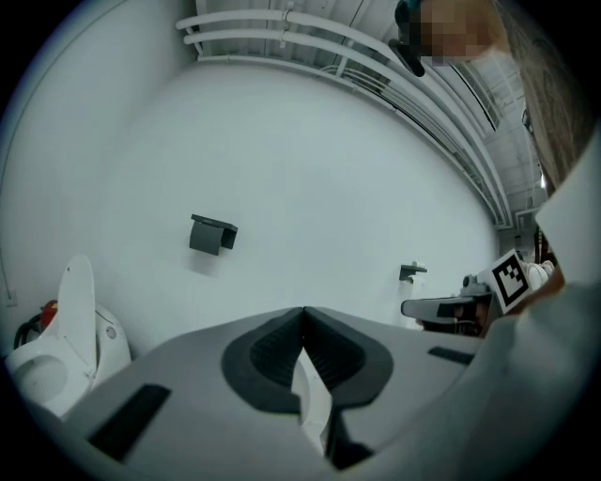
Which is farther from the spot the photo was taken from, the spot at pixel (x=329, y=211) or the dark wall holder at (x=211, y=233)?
spot at pixel (x=329, y=211)
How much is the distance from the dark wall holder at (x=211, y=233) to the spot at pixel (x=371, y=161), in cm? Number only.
96.5
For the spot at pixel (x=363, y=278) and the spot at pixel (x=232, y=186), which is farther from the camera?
spot at pixel (x=363, y=278)
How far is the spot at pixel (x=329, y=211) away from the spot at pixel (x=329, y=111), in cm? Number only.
74.1
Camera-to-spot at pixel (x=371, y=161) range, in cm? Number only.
78.4
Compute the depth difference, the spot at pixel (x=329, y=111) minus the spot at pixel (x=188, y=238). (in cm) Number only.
22.1
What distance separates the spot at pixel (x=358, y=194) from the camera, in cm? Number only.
73.5
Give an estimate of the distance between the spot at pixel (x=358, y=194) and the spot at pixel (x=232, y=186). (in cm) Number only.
64.8
